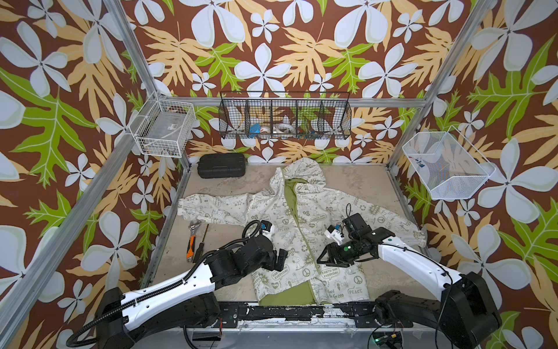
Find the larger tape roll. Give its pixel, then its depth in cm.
(289, 128), 99.5 cm
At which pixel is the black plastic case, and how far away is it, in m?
(210, 165), 1.161 m
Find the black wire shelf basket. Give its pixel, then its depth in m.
(254, 114), 0.977 m
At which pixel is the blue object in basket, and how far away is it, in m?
(256, 128), 0.944 m
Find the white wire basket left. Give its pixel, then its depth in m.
(165, 128), 0.873 m
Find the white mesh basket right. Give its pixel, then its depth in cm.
(450, 167), 83.0 cm
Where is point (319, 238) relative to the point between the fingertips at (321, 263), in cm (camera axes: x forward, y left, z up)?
13.8, -1.8, 5.6
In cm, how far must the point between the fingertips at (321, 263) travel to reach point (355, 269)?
16.4
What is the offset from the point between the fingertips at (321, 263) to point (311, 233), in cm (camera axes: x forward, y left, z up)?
15.8, 1.6, 7.3
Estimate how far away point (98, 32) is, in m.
0.653
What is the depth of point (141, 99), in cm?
85.6
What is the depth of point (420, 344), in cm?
71.2
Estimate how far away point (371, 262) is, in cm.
88.2
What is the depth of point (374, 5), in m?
0.701
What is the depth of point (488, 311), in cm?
42.1
